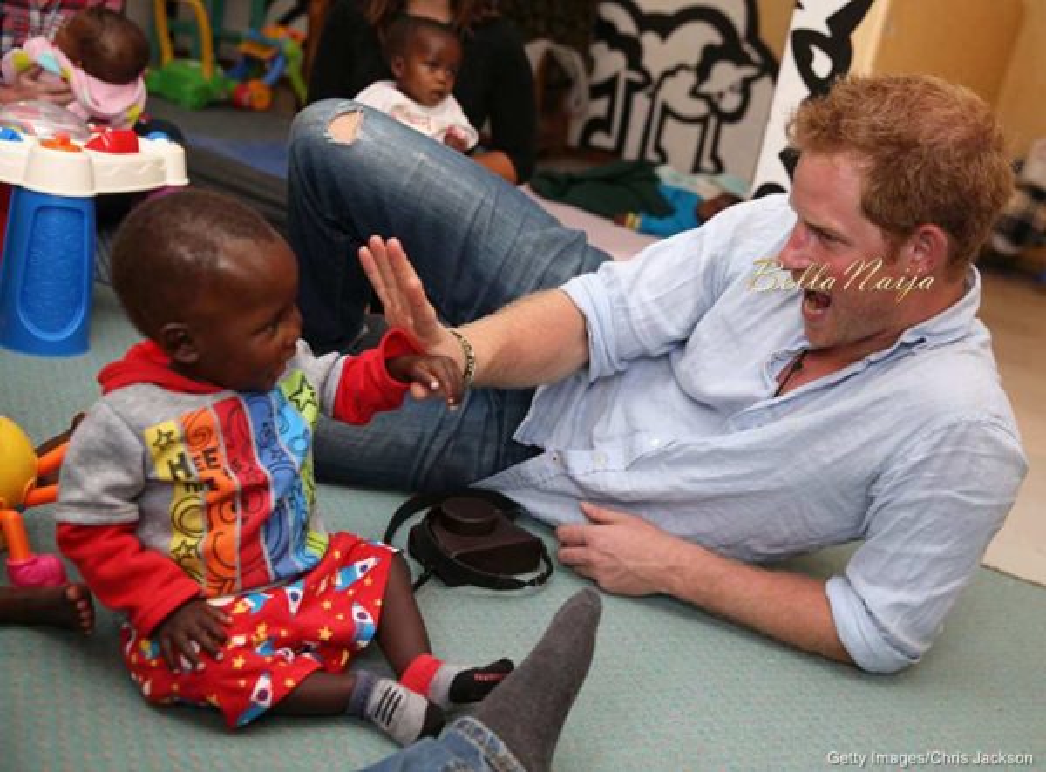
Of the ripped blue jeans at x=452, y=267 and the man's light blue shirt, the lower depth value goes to the man's light blue shirt.
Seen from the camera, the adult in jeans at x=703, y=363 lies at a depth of 1.91 metres.
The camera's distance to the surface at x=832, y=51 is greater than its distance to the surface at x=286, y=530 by 0.95 metres.
